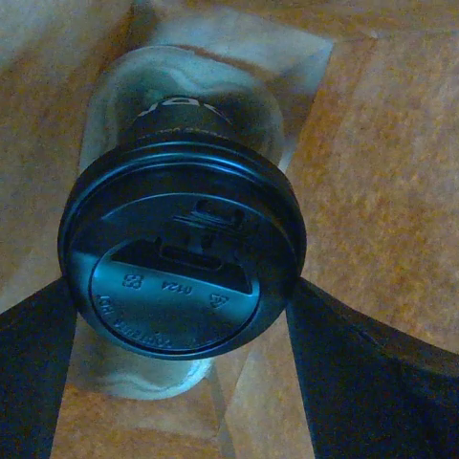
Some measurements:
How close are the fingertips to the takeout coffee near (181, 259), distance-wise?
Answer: Distance is 3 cm.
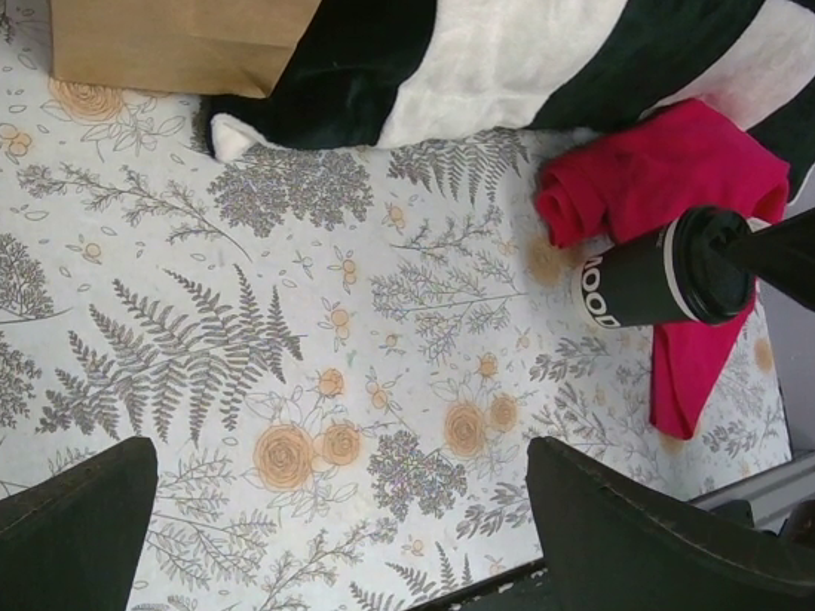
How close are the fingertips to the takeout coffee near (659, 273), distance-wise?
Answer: Distance is 40 cm.
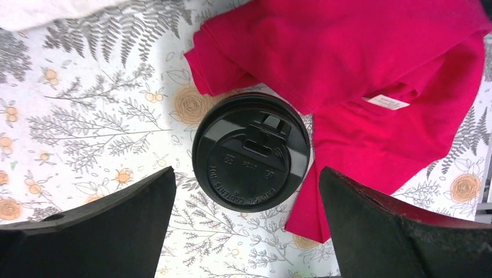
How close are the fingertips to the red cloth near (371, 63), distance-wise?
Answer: Distance is 14 cm.
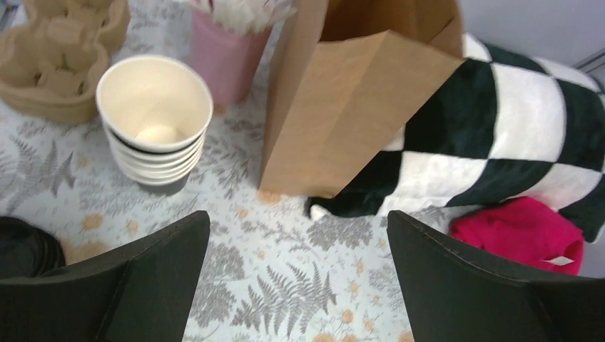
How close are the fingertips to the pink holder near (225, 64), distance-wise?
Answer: Distance is 33 cm.
